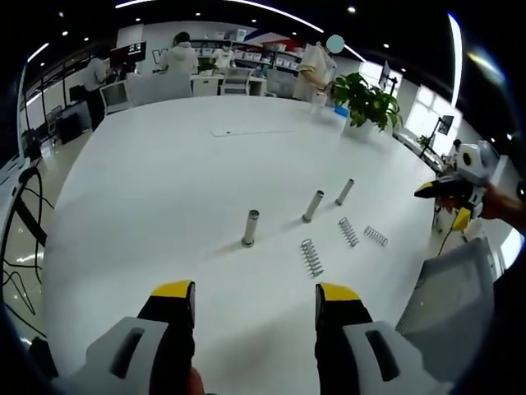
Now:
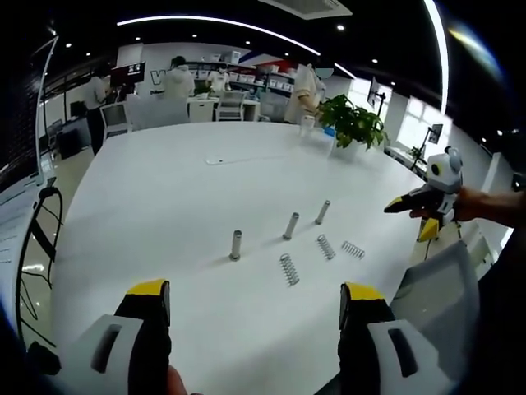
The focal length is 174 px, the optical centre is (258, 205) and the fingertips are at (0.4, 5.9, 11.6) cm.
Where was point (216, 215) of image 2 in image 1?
[225, 192]
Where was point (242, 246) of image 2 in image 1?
[257, 229]
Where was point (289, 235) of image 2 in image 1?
[310, 217]
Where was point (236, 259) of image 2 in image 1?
[249, 245]
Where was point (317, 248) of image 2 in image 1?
[340, 233]
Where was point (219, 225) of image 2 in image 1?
[229, 204]
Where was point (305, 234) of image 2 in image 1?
[325, 216]
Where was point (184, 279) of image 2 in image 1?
[196, 269]
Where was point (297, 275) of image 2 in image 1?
[320, 265]
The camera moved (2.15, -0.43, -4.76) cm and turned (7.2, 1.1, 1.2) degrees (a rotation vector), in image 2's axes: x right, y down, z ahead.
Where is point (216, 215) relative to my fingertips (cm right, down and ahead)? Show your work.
Match in image 1: (225, 192)
Lens distortion: small
With the camera's turn undone = (225, 192) rotated by (-7.2, -1.1, -1.2) degrees = (222, 215)
Shift in x = 222 - 216 = 6 px, too small to triangulate
Depth: about 34.2 cm
Right of the camera: about -8.5 cm
Down from the camera: about 1.9 cm
Offset = (right, down, depth) - fingertips = (-8.5, 1.9, 34.2) - (0.4, 5.9, 11.6) = (-8.9, -4.0, 22.6) cm
Between the fingers? no
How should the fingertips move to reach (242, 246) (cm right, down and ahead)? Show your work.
Match in image 1: (257, 229)
Lens distortion: too large to triangulate
Depth: about 29.0 cm
Right of the camera: about -2.9 cm
Down from the camera: about 6.9 cm
Offset = (right, down, depth) - fingertips = (-2.9, 6.9, 29.0) - (0.4, 5.9, 11.6) = (-3.3, 1.0, 17.4) cm
Between the fingers? no
